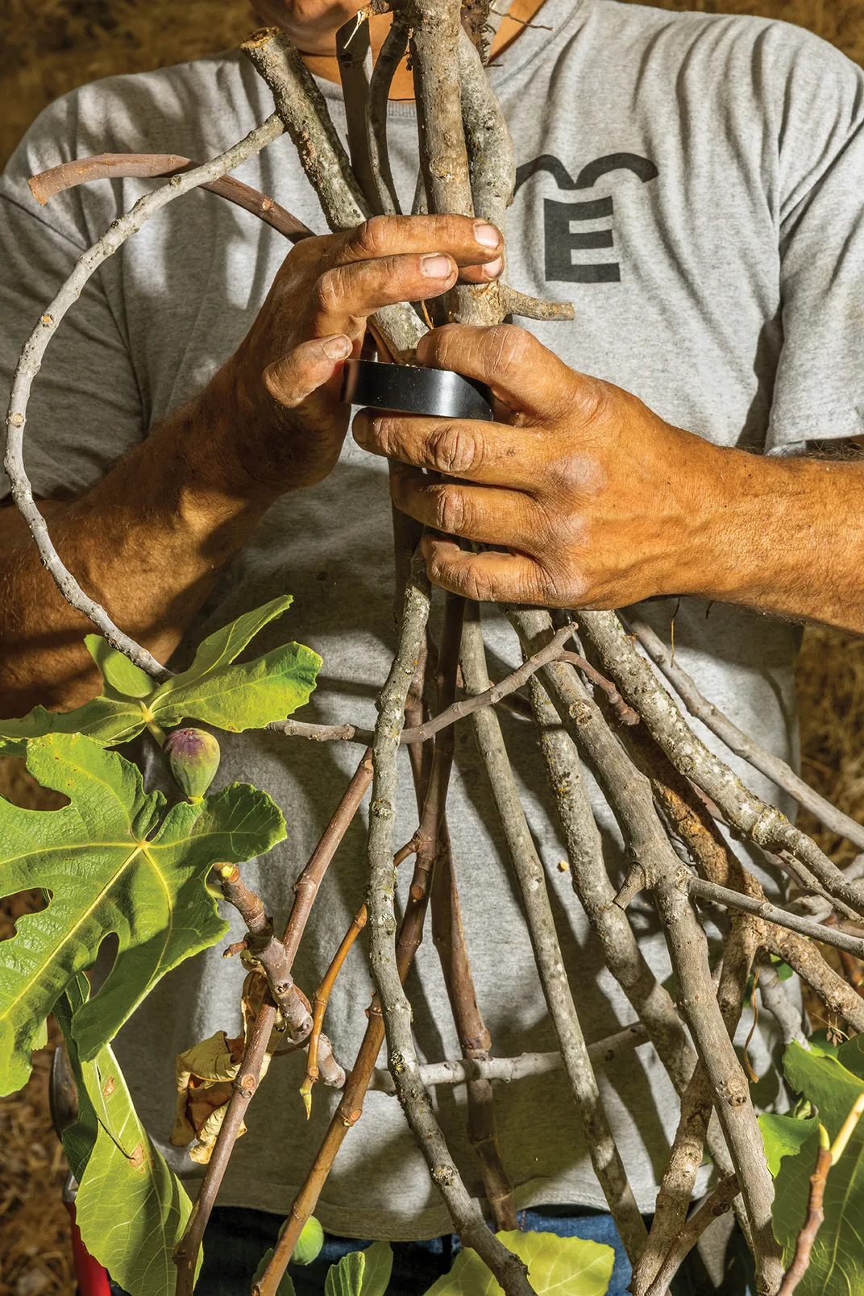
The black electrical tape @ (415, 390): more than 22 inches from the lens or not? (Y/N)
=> Y
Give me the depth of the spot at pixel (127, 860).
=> Around 65.8 centimetres.
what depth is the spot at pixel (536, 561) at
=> I'd estimate 80.5 centimetres.
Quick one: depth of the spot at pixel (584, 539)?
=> I'd estimate 80.5 centimetres.
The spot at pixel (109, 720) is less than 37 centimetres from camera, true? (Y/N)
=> N
